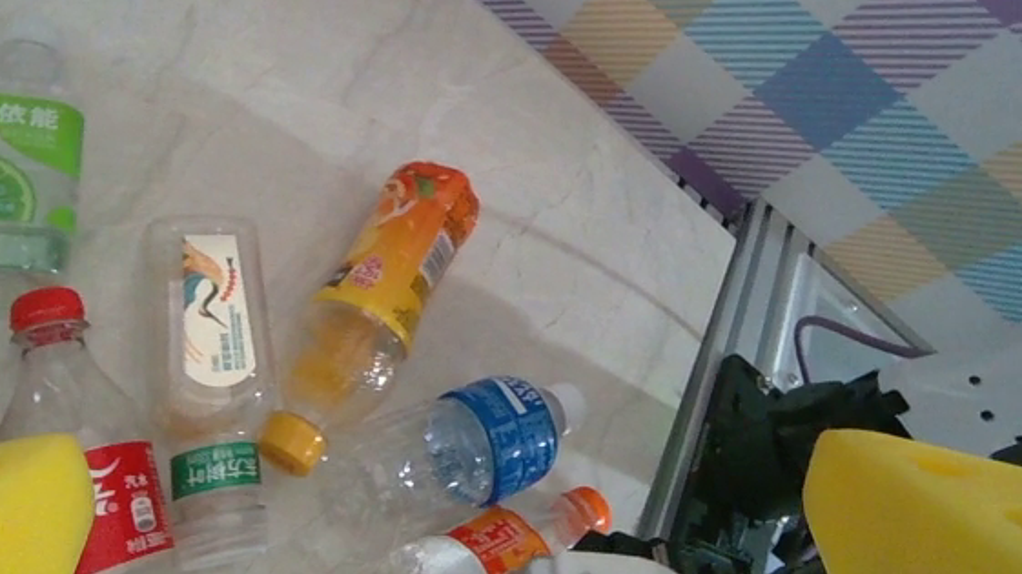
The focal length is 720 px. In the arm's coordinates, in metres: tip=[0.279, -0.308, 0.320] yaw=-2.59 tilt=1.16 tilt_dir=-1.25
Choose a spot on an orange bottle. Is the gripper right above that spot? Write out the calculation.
Orange bottle: pixel (388, 263)
Where the gripper would land: below the picture
Error right in the picture: about 0.085 m
Error up in the picture: about 0.186 m
Picture right, in the arm's axes = (cos(yaw), sin(yaw)) = (cos(-2.59), sin(-2.59)) = (-0.852, -0.524)
Picture up, in the arm's axes = (-sin(yaw), cos(yaw)) = (0.524, -0.852)
Move = error right * picture right + error up * picture up = 0.085 * (-0.852, -0.524) + 0.186 * (0.524, -0.852) = (0.025, -0.203) m
Goal = tip + move = (0.279, -0.308) + (0.025, -0.203) = (0.304, -0.511) m
Distance to move = sqrt(0.025^2 + (-0.203)^2) = 0.205 m
Lined up (within 0.02 m)? 0.205 >= 0.02, so no
